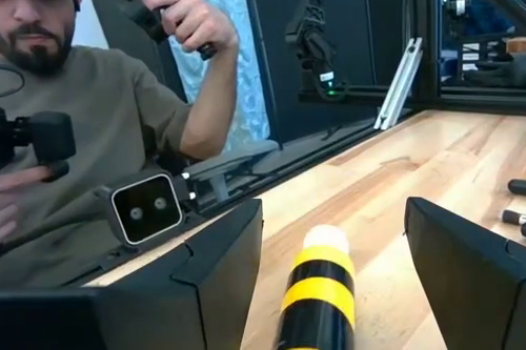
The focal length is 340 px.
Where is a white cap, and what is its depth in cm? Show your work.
Position in the image: (326, 234)
Endpoints: (306, 234), (347, 240)
Apparent size = sqrt((347 - 306)^2 + (240 - 234)^2) = 41 px
Real size ≈ 2.3 cm
Depth = focal length * real size / apparent size = 340 * 2.3 / 41 = 19.1 cm
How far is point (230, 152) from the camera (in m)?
0.762
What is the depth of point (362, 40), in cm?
336.4
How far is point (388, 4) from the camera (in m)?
3.200
